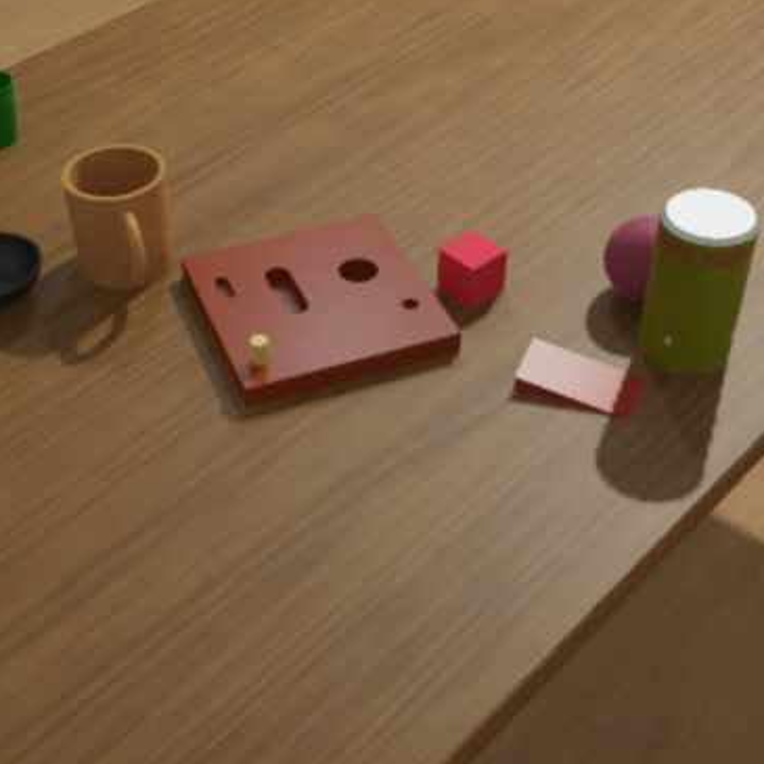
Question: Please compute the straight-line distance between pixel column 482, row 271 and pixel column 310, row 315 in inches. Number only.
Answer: 5.4

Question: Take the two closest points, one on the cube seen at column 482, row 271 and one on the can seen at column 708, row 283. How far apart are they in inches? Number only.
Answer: 4.5

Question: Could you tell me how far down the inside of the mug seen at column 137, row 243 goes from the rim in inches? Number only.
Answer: 3.3

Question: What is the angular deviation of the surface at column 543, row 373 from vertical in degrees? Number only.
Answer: 82

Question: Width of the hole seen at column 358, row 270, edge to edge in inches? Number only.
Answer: 1.3

